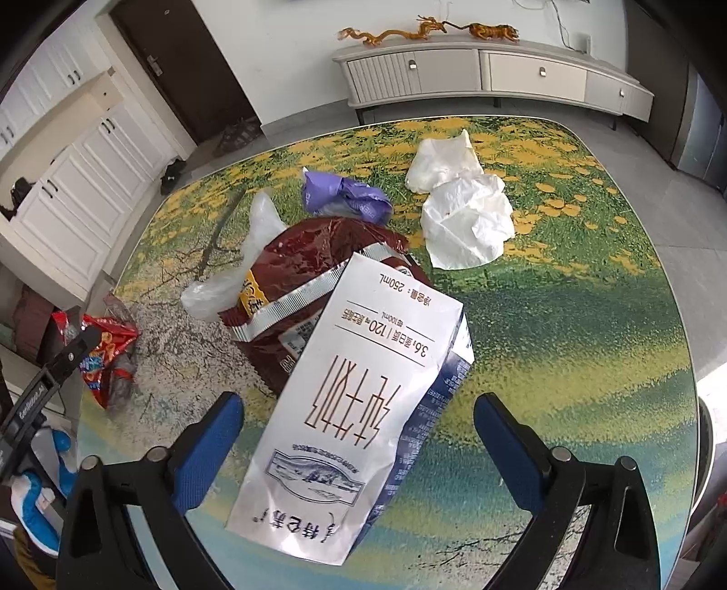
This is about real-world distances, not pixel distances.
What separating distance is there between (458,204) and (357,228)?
61mm

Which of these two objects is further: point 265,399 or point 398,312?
point 265,399

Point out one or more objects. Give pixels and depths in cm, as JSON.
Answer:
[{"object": "white milk carton", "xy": [359, 409], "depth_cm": 9.8}, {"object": "flower-print mat", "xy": [568, 345], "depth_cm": 11.7}, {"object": "brown foil bag", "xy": [309, 268], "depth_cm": 13.8}, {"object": "purple wrapper", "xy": [346, 198], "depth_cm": 18.0}, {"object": "white plastic bag", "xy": [464, 213], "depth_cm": 14.4}]

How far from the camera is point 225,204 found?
272 millimetres

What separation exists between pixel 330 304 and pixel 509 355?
92 millimetres

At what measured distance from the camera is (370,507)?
0.305 feet

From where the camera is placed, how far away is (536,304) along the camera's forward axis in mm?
132

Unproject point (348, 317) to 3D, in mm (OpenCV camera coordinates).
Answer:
(-4, 1, 108)

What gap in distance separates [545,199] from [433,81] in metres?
1.207

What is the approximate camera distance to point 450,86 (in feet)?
2.907

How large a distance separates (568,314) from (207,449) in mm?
178

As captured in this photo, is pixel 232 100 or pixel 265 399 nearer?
pixel 265 399

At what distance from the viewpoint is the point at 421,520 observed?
0.102 m

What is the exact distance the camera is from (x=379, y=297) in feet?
0.364

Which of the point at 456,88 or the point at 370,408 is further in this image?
the point at 456,88

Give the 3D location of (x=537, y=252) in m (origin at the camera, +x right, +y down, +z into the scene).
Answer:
(0.111, -0.040, 0.145)

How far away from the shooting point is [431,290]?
115 mm

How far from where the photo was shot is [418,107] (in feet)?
3.602
